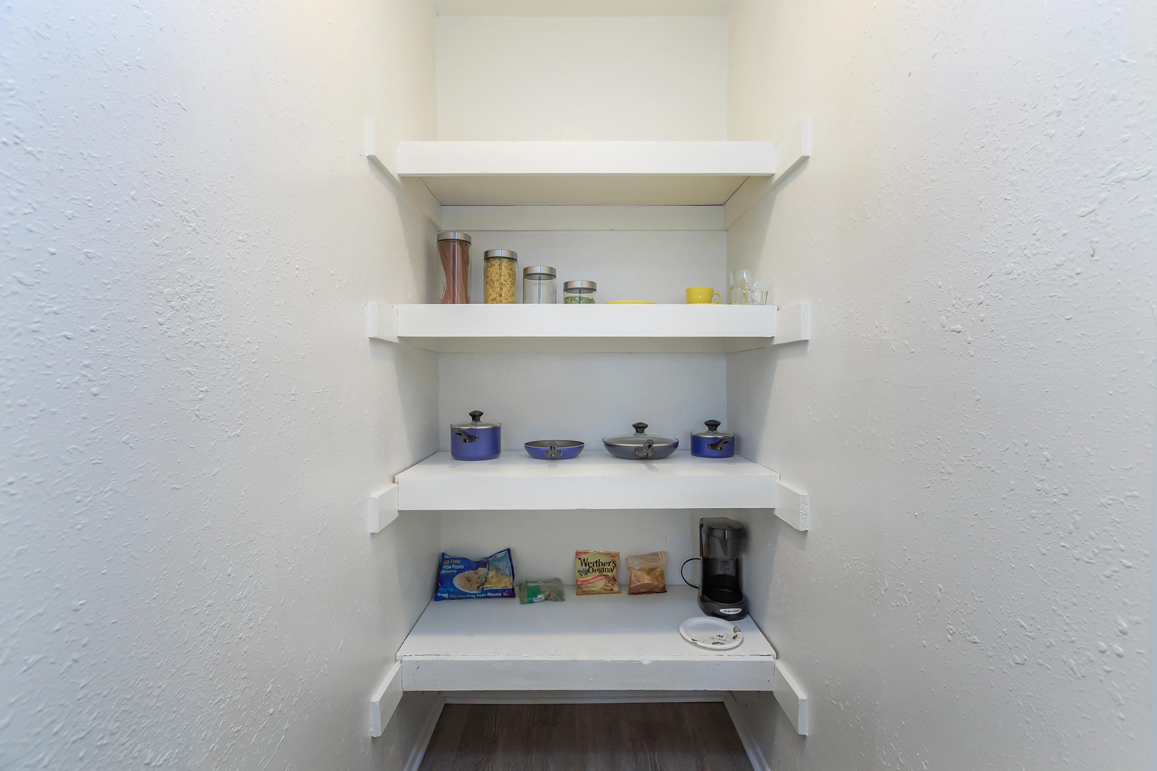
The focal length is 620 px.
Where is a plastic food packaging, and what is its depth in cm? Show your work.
Location: (476, 577)
Endpoints: (437, 581), (513, 572)
Span in the image = √((513 - 437)² + (581 - 572)²) = 77 px
True span ≈ 25.8 cm
Depth = focal length · true span / span in the image = 620 · 25.8 / 77 = 207.7 cm
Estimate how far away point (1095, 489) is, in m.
0.862
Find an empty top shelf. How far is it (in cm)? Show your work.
Location: (585, 172)
Endpoints: (397, 172), (772, 172)
Span in the image = 772 - 397 = 375 px
True span ≈ 103.9 cm
Depth = focal length · true span / span in the image = 620 · 103.9 / 375 = 171.8 cm
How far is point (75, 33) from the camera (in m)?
0.834
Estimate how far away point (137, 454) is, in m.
0.909
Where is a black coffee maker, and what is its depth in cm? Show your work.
Location: (721, 568)
Endpoints: (719, 517), (724, 618)
Span in the image = √((724 - 719)² + (618 - 517)²) = 101 px
True span ≈ 32.5 cm
Depth = focal length · true span / span in the image = 620 · 32.5 / 101 = 199.5 cm
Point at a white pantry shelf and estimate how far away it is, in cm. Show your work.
Location: (589, 327)
Endpoints: (367, 324), (808, 327)
Span in the image = √((808 - 367)² + (327 - 324)²) = 441 px
True span ≈ 122.0 cm
Depth = focal length · true span / span in the image = 620 · 122.0 / 441 = 171.5 cm
